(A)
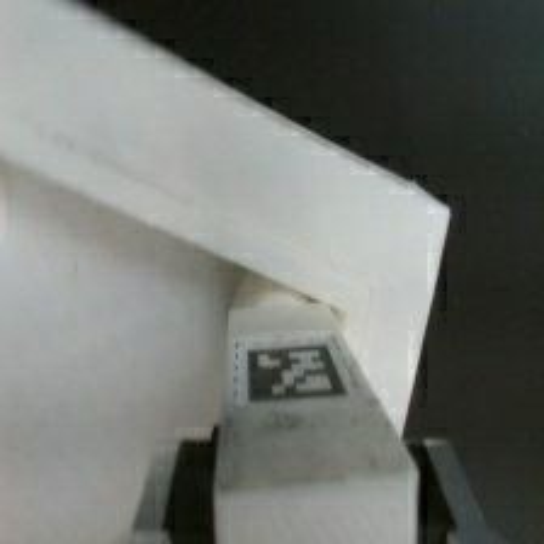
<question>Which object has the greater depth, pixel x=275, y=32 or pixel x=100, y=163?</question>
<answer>pixel x=275, y=32</answer>
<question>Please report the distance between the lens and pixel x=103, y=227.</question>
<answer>14.3 cm</answer>
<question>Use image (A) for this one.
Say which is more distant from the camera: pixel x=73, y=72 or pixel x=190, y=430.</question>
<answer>pixel x=190, y=430</answer>
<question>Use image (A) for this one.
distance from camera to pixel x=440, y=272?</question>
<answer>15.8 cm</answer>
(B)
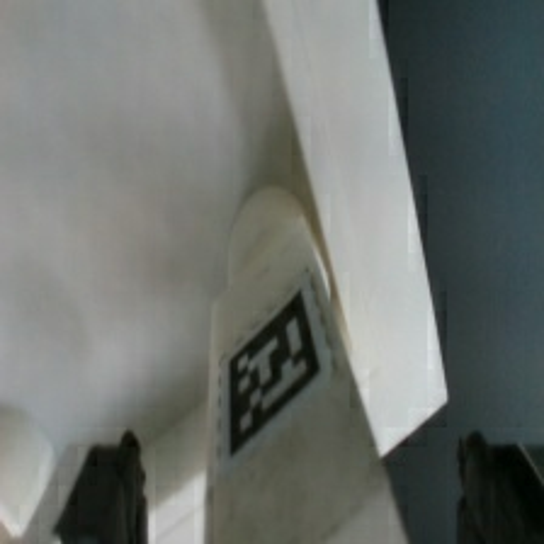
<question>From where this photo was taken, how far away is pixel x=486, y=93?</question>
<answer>14.3 cm</answer>
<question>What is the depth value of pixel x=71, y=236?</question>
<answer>13.8 cm</answer>
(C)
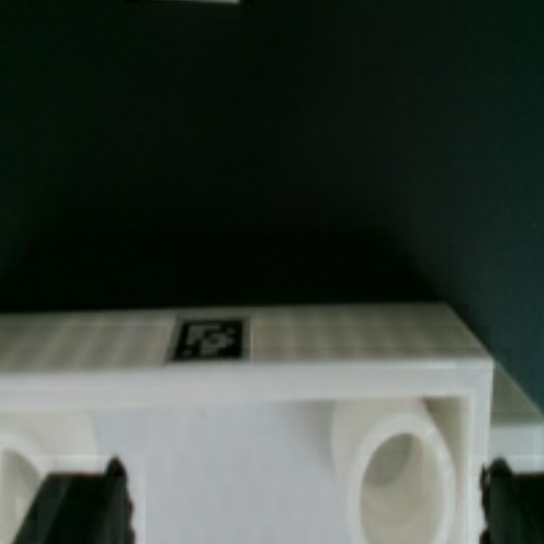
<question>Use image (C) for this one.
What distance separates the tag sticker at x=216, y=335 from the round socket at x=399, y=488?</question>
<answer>6.9 cm</answer>
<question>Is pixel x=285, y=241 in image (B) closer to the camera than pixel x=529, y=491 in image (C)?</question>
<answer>no</answer>
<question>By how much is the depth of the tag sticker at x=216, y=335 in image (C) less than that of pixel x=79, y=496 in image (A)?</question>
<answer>2.5 cm</answer>
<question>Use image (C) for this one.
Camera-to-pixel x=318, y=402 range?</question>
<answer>15.4 cm</answer>
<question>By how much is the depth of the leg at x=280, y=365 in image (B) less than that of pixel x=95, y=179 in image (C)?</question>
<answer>6.2 cm</answer>
